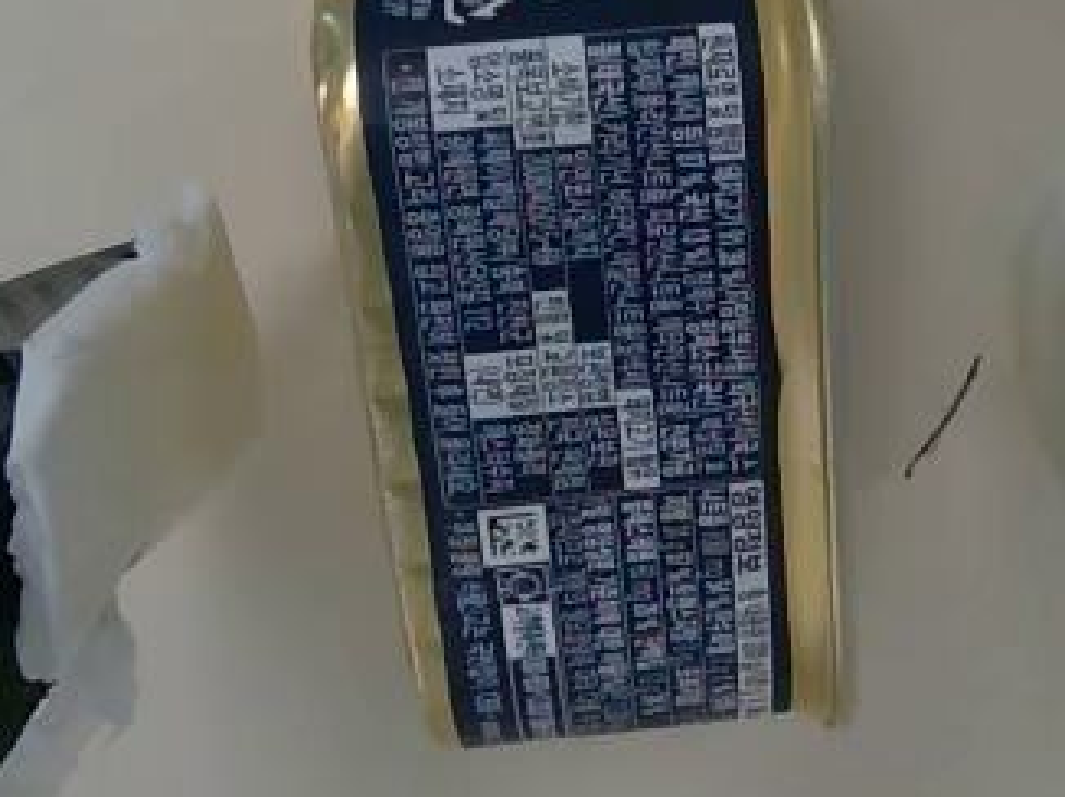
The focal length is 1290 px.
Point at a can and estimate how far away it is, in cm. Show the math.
Position in the image: (579, 125)
Opposite edges: (357, 346), (826, 311)
Span in pixels = √((826 - 357)² + (346 - 311)²) = 470 px
True span ≈ 4.8 cm
Distance = focal length · true span / span in pixels = 1290 · 4.8 / 470 = 13.2 cm
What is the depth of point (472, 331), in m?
0.129
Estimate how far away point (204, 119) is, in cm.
16.6
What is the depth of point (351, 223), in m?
0.124
